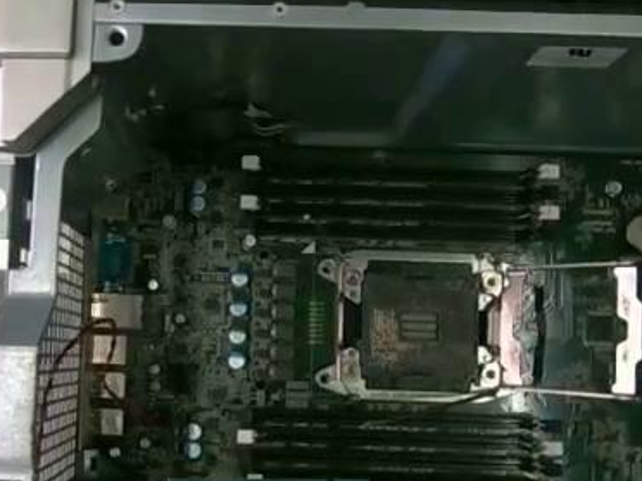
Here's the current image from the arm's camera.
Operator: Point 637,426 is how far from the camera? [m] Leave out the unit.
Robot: 0.360
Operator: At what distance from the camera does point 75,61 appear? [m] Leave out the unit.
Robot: 0.208
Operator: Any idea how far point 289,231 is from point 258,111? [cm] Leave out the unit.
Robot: 6.8
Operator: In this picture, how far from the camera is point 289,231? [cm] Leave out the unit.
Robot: 35.6
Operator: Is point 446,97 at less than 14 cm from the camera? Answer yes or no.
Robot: No.
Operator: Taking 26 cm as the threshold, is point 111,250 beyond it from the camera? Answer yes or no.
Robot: Yes.
